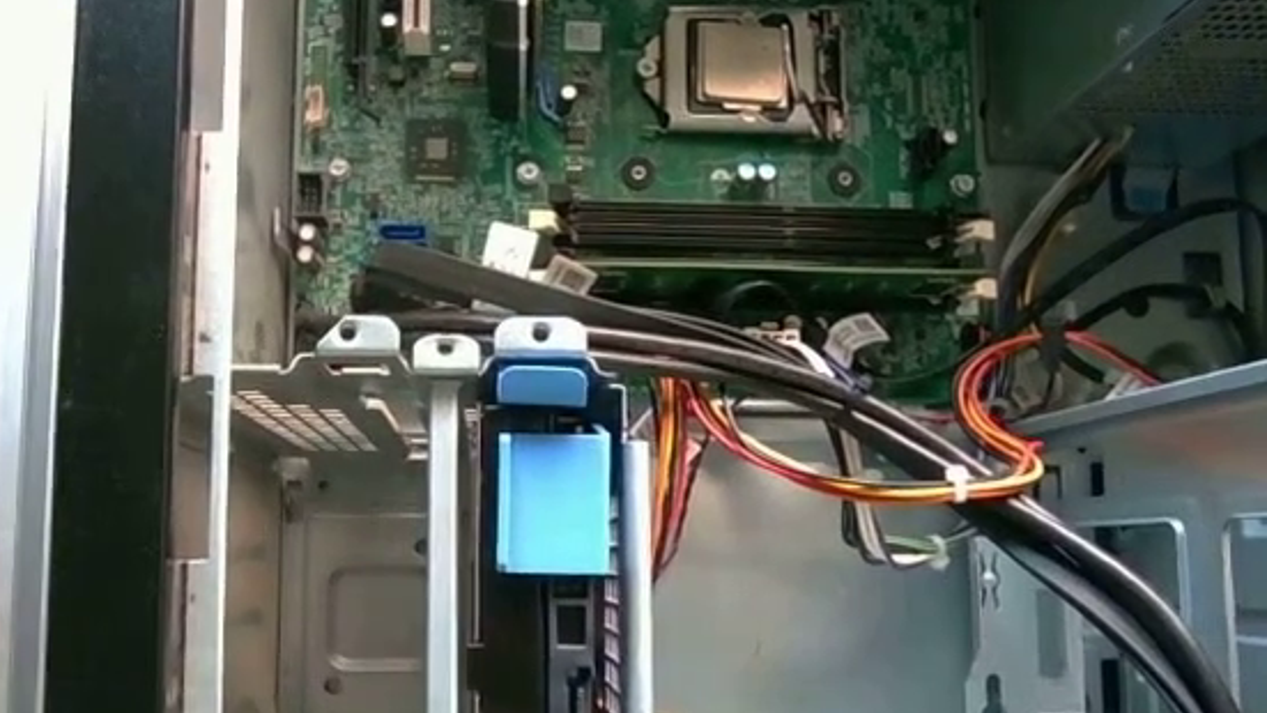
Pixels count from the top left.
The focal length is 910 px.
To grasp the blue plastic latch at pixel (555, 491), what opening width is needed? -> Looks like 0.021 m.
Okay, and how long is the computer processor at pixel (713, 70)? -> Around 0.073 m, longest side.
